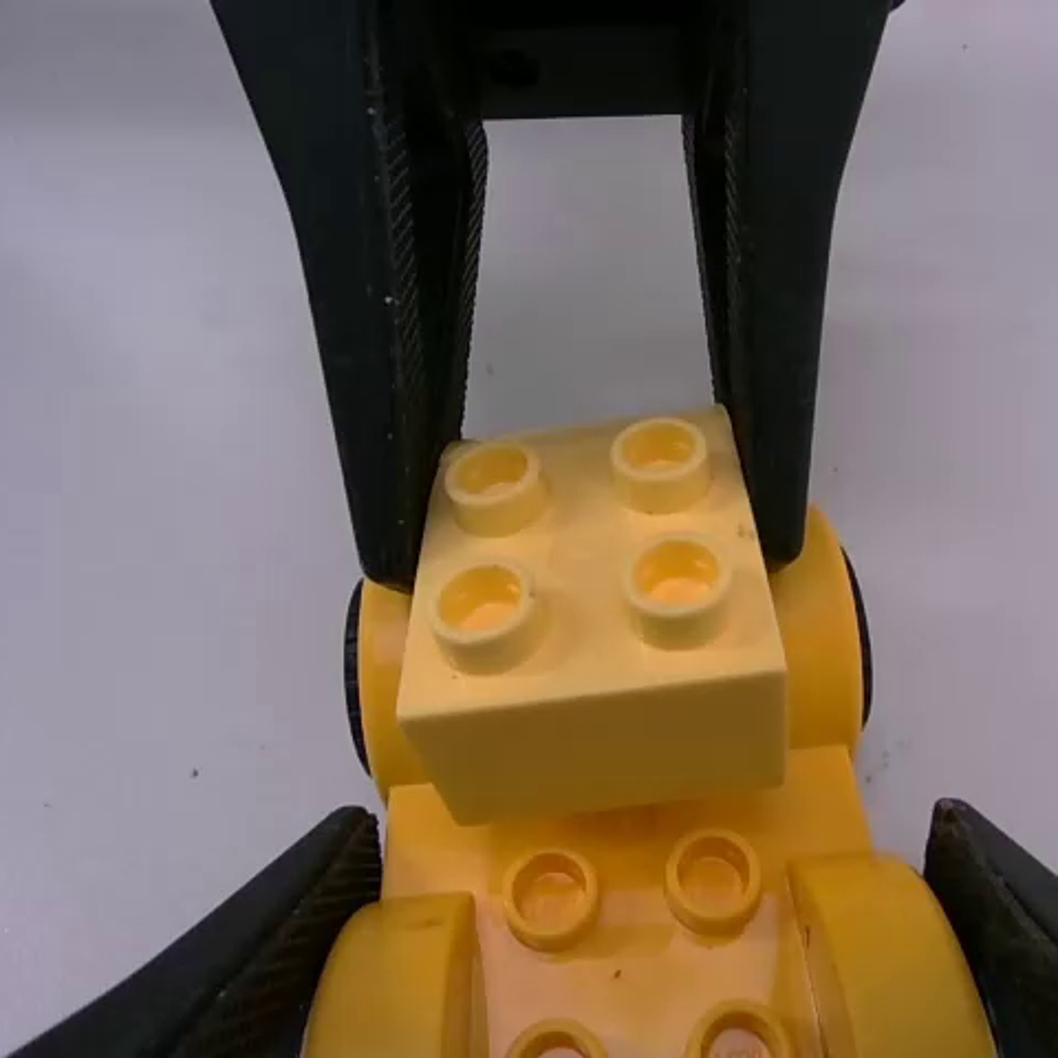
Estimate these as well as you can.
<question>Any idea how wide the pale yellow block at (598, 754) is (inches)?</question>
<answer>1.3 in</answer>
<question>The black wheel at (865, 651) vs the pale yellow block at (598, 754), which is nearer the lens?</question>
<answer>the pale yellow block</answer>
